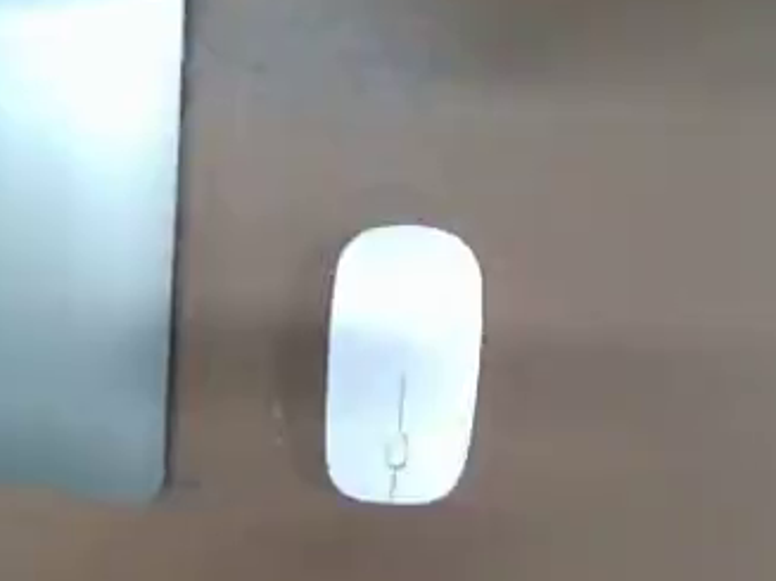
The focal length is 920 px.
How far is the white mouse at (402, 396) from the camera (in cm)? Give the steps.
Physical span ≈ 11.1 cm
Edges: (398, 504), (409, 227)
Span in the image = √((409 − 398)² + (504 − 227)²) = 277 px
Distance = focal length × physical span ÷ span in the image = 920 × 11.1 ÷ 277 = 36.9 cm
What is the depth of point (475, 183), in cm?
35.6
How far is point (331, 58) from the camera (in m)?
0.35
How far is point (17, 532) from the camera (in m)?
0.39
